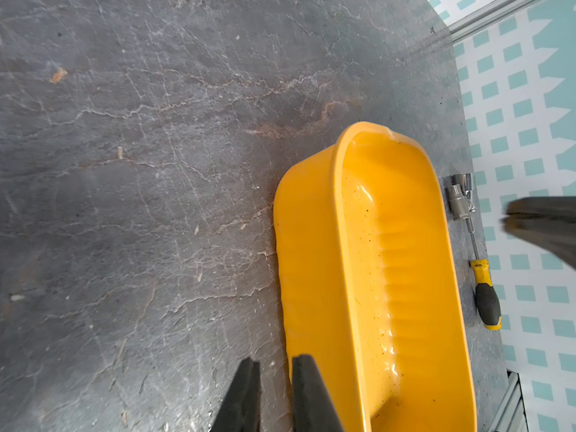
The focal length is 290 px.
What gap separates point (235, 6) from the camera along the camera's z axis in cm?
21.0

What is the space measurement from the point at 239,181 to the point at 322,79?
14.5 centimetres

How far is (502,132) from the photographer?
0.679 meters

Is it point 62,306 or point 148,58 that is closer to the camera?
point 62,306

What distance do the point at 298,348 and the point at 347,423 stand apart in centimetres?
4.7

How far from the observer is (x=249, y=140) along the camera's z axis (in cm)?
20.3

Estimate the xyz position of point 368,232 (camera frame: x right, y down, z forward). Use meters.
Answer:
(0.079, 0.015, 0.298)

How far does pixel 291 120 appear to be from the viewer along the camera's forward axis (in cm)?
23.8

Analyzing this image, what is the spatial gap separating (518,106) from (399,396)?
2.166ft

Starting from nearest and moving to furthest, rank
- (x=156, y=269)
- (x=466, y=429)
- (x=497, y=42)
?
(x=156, y=269), (x=466, y=429), (x=497, y=42)

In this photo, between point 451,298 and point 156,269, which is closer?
point 156,269

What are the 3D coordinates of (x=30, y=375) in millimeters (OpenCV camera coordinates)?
(-99, 57, 109)

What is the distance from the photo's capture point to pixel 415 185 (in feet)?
0.900

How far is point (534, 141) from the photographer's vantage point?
642 millimetres

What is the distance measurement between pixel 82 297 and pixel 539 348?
0.813m

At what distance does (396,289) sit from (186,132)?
0.241 m

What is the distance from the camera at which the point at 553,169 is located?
620 mm

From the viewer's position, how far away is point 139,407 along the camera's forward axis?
13.4cm

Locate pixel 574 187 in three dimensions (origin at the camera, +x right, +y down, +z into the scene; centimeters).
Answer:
(55.1, -5.3, 59.9)

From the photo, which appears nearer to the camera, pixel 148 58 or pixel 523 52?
pixel 148 58

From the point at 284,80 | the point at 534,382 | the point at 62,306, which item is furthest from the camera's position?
the point at 534,382

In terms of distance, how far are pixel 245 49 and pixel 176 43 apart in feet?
0.186

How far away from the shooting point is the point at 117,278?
0.134 meters
